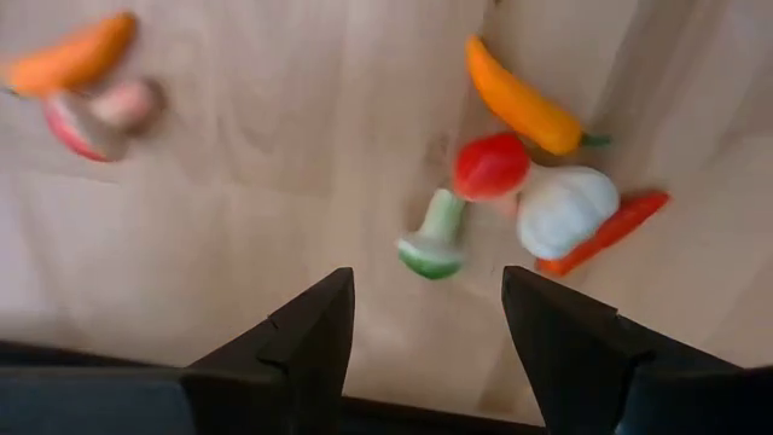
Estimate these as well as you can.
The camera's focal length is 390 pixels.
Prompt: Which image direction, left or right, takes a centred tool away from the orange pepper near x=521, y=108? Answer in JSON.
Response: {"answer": "left"}

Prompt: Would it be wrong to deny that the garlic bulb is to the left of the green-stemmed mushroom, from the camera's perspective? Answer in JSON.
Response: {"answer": "no"}

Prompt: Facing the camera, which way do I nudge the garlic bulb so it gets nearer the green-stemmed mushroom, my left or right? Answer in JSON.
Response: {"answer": "right"}

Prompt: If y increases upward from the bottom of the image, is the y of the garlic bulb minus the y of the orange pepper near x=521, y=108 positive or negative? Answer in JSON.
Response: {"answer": "negative"}

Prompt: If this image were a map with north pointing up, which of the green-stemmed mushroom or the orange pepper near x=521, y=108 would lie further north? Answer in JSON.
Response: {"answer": "the orange pepper"}

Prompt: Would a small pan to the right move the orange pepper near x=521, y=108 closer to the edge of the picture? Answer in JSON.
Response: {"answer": "no"}

